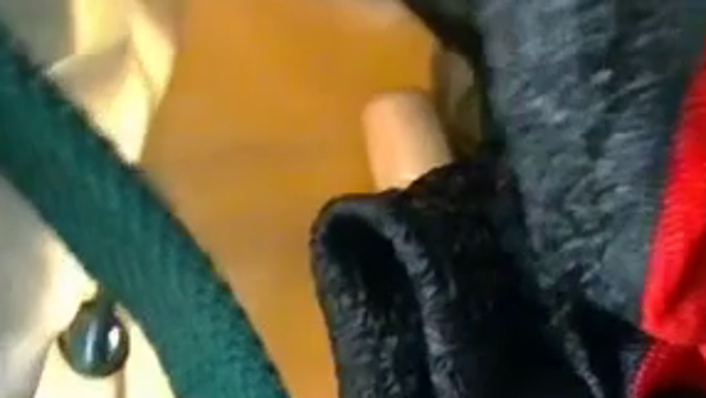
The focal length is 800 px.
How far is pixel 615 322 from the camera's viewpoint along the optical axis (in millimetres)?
88

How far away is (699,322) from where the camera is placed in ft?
0.266

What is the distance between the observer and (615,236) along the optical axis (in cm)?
8.7

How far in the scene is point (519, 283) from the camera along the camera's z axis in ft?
0.321

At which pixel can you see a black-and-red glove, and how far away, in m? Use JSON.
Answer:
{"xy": [675, 164], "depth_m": 0.083}

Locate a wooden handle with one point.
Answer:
(403, 139)

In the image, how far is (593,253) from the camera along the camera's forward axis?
88mm

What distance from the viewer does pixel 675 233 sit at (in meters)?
0.083

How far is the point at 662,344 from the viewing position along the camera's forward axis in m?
0.083

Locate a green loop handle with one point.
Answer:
[30, 164]
